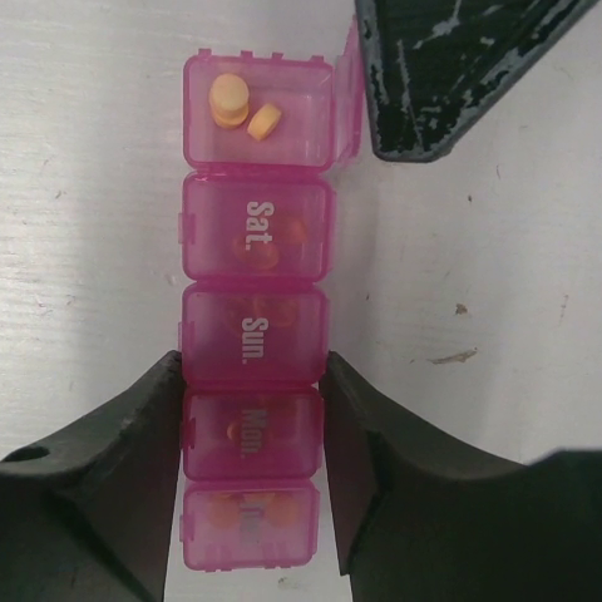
The pink pill box seen at [247, 526] — how long is it? Measure in mm. No need to be exact. -> Around 39 millimetres.
